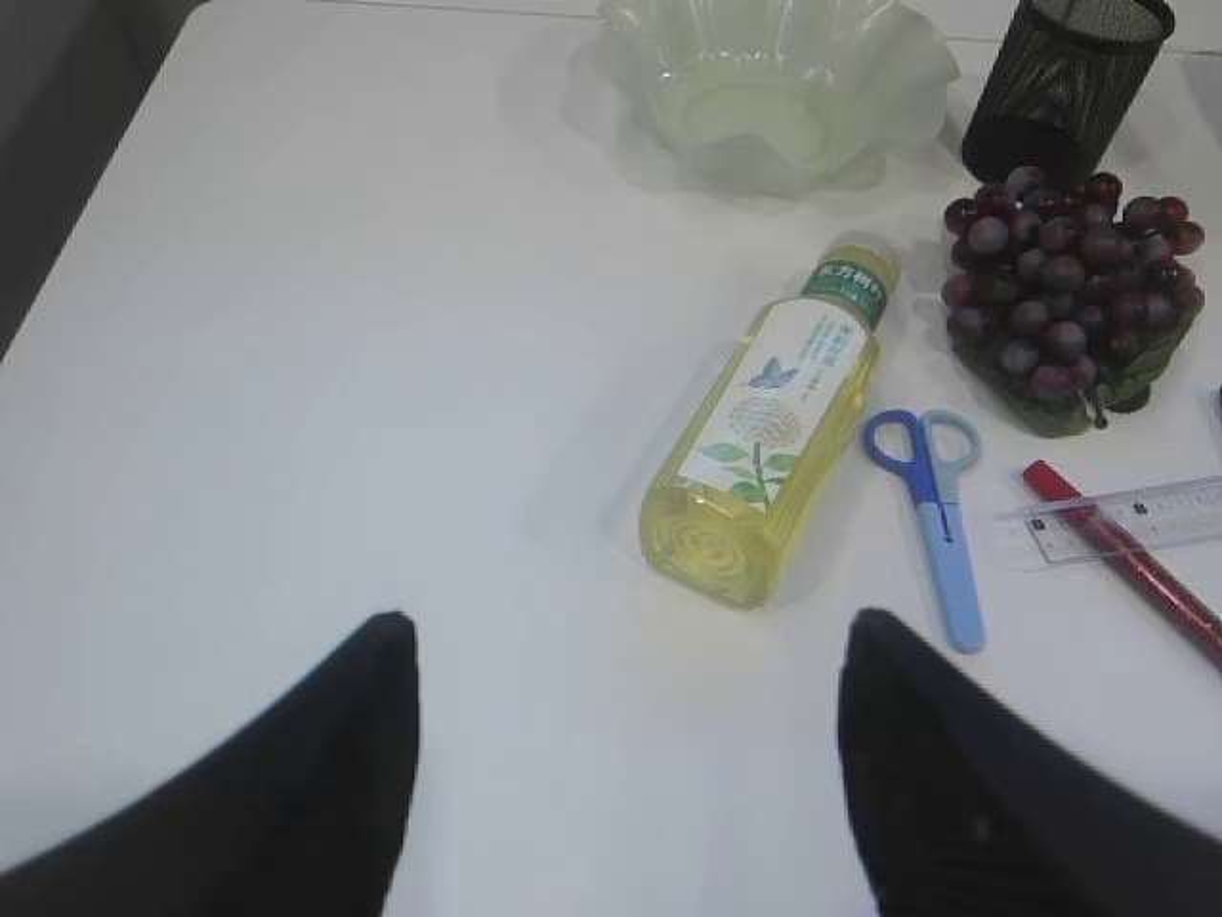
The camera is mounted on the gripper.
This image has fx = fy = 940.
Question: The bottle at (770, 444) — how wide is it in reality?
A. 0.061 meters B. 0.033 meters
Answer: A

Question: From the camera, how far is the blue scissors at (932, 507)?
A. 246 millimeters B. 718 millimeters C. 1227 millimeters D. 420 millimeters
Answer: D

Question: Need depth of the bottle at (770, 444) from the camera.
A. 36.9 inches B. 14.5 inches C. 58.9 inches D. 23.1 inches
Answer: B

